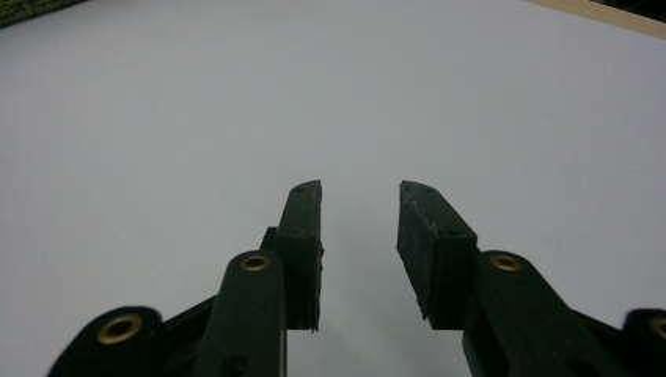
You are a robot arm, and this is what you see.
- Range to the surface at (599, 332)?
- 2.5 inches
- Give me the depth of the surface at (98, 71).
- 10.6 inches
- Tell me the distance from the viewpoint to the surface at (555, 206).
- 7.3 inches
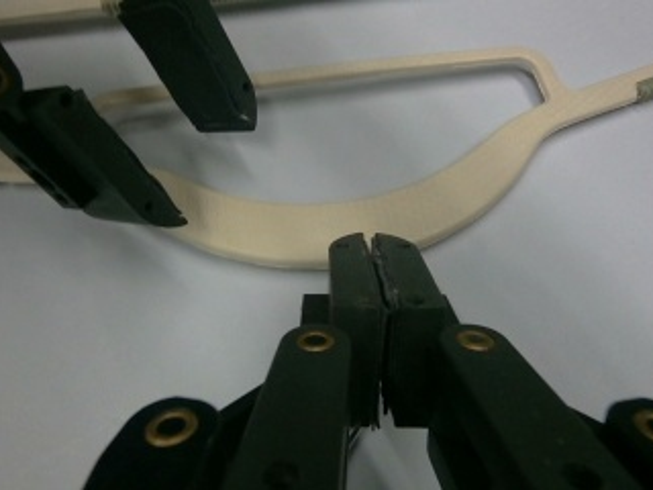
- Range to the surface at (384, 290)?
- 2.9 inches
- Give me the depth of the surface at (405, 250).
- 3.4 inches
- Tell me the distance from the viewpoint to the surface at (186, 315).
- 4.4 inches
